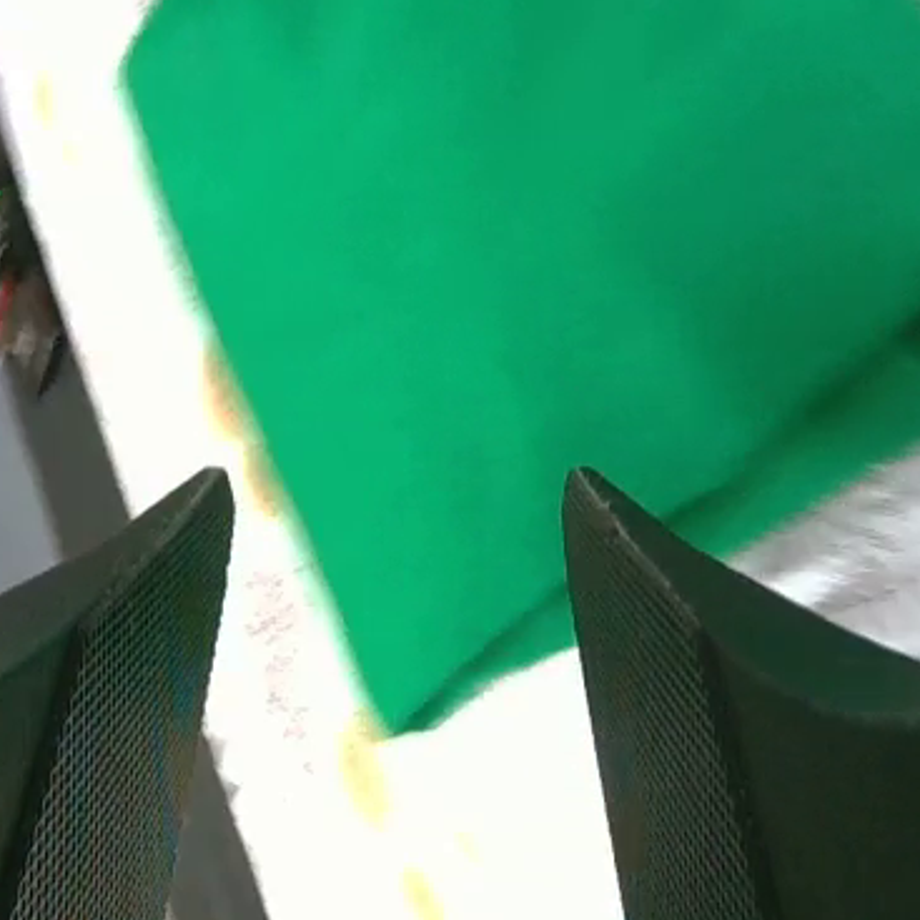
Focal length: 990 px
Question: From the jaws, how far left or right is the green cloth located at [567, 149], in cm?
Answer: 3.4 centimetres right

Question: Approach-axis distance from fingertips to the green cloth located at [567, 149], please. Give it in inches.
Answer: around 3.2 inches

